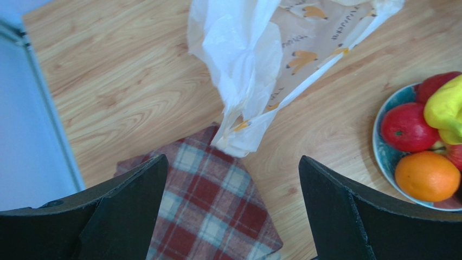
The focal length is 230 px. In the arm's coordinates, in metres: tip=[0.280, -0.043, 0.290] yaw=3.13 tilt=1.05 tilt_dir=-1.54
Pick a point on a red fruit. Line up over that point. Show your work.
Red fruit: at (409, 135)
Going straight down, the gripper lands at: (246, 168)
Gap right in the image ≈ 0.245 m
Gap up in the image ≈ 0.049 m
Image right, in the arm's axes = (cos(yaw), sin(yaw)) = (cos(3.13), sin(3.13)) = (-1.000, 0.012)
Image up, in the arm's axes = (-sin(yaw), cos(yaw)) = (-0.012, -1.000)
Move = gap right · image right + gap up · image up = 0.245 · (-1.000, 0.012) + 0.049 · (-0.012, -1.000) = (-0.246, -0.046) m
New position = tip + move = (0.280, -0.043) + (-0.246, -0.046) = (0.034, -0.089) m
Length of the move = √((-0.246)² + (-0.046)²) = 0.250 m
Already lined up (within 0.02 m)? 0.250 ≥ 0.02, so no
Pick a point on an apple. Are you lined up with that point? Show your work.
Apple: at (448, 150)
Going straight down, the gripper lands at: (246, 168)
Gap right in the image ≈ 0.310 m
Gap up in the image ≈ 0.029 m
Image right, in the arm's axes = (cos(yaw), sin(yaw)) = (cos(3.13), sin(3.13)) = (-1.000, 0.012)
Image up, in the arm's axes = (-sin(yaw), cos(yaw)) = (-0.012, -1.000)
Move = gap right · image right + gap up · image up = 0.310 · (-1.000, 0.012) + 0.029 · (-0.012, -1.000) = (-0.310, -0.025) m
New position = tip + move = (0.280, -0.043) + (-0.310, -0.025) = (-0.030, -0.068) m
Length of the move = √((-0.310)² + (-0.025)²) = 0.311 m
Lined up (within 0.02 m)? 0.311 ≥ 0.02, so no
